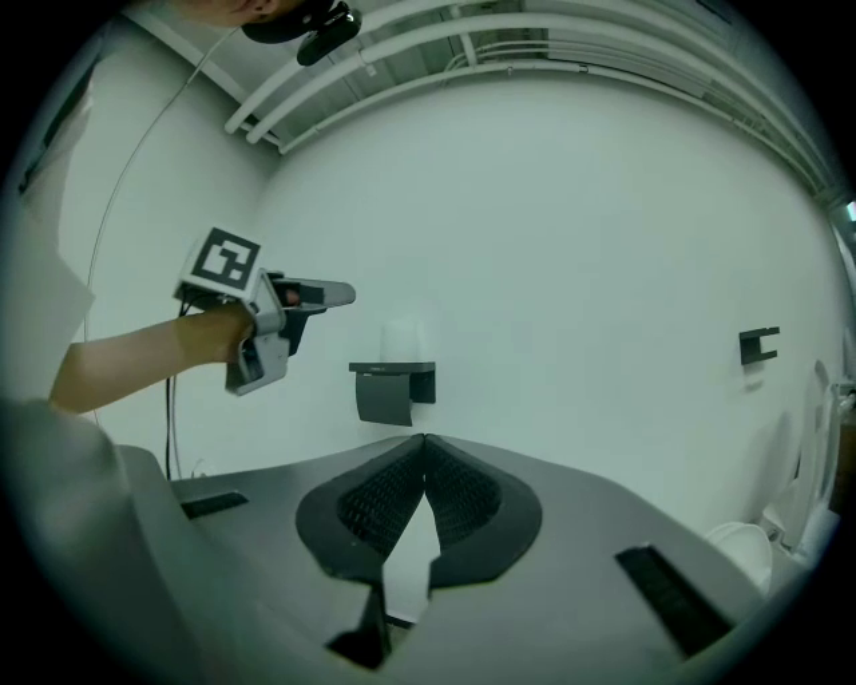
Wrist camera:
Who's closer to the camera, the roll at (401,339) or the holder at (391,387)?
the holder
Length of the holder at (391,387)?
17.4 centimeters
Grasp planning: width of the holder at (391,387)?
12.4 centimeters
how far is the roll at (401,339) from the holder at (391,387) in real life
11.5 centimeters
